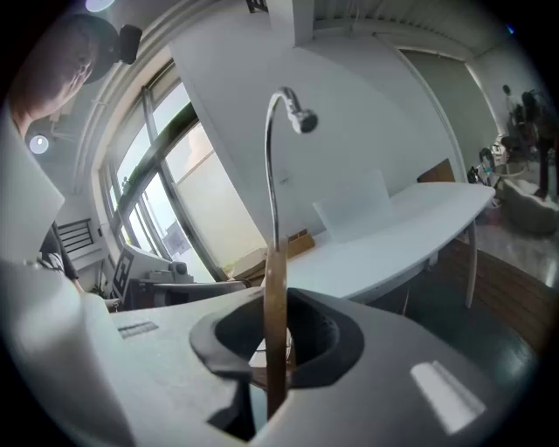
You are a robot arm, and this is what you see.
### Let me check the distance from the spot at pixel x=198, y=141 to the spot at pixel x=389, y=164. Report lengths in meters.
My estimate is 2.04 metres.

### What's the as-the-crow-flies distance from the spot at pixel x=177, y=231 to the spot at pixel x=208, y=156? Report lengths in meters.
The distance is about 1.11 metres.

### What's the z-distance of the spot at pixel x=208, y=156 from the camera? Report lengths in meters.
1.35 metres, roughly.

